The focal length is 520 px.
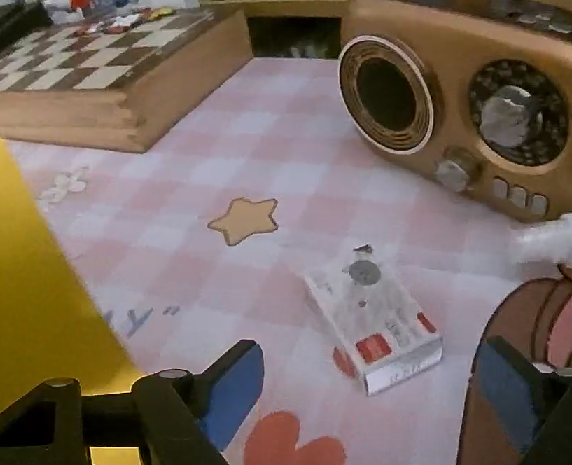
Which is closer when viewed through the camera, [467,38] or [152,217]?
[467,38]

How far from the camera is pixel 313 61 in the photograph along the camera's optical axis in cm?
37.9

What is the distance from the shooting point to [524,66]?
0.17 m

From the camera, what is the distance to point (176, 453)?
75 mm

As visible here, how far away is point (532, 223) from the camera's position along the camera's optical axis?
20.8cm

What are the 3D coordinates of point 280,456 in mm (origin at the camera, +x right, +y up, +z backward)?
(-4, -73, -159)

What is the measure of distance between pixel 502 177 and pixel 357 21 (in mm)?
95

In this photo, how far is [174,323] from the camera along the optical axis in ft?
0.70

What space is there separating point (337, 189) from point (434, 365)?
0.362 feet

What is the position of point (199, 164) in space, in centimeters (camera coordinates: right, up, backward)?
(-5.1, 3.8, -29.9)

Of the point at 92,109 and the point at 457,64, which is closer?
the point at 457,64

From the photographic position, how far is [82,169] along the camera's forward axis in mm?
325

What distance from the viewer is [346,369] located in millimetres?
180

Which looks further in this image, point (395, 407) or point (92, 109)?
point (92, 109)

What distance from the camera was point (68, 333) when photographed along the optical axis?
127mm

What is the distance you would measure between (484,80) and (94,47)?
1.012 ft

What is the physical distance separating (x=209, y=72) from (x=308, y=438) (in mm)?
277

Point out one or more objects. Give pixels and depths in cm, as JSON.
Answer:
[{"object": "small white carton", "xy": [373, 320], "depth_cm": 17.7}]
